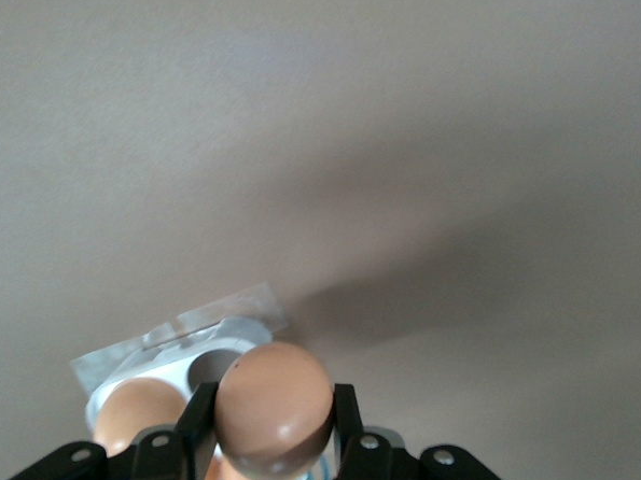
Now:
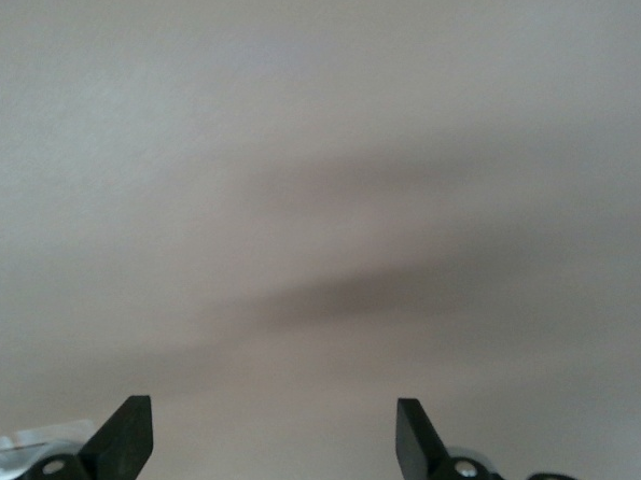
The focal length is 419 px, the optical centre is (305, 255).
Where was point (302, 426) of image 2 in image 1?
[540, 236]
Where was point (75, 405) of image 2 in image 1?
[246, 259]
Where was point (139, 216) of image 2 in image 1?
out of view
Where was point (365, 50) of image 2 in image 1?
out of view
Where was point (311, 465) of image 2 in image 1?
[556, 292]
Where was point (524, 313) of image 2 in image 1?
out of view
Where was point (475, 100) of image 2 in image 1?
out of view
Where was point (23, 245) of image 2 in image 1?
[159, 40]
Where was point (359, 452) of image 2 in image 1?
[618, 262]
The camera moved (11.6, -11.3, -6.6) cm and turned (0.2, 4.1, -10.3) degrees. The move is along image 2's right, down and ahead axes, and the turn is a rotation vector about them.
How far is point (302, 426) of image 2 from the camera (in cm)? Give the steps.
Same point in image 1: (540, 236)
Lens distortion: small
With the camera's turn undone = (540, 236) rotated by (-0.2, -4.1, 10.3) degrees = (502, 276)
Parallax in x = 502 - 302 = 200 px
Pixels from centre = 502 - 305 = 197 px
Depth = (focal length * move right - pixels from centre * move ahead) / parallax = (419 * 11.6 - 197 * (-6.6)) / 200 = (4860.4 - (-1300.2)) / 200 = 6160.6 / 200 = 30.8 cm
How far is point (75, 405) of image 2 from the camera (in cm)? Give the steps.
Same point in image 1: (246, 259)
Lens distortion: small
With the camera's turn undone = (246, 259) rotated by (-0.2, -4.1, 10.3) degrees = (215, 247)
Parallax in y = 247 - 405 = -158 px
Pixels from centre = 247 - 255 = -8 px
Depth = (focal length * move down - pixels from centre * move ahead) / parallax = (419 * (-11.3) - (-8) * (-6.6)) / (-158) = (-4734.7 - 52.8) / (-158) = -4787.5 / (-158) = 30.3 cm
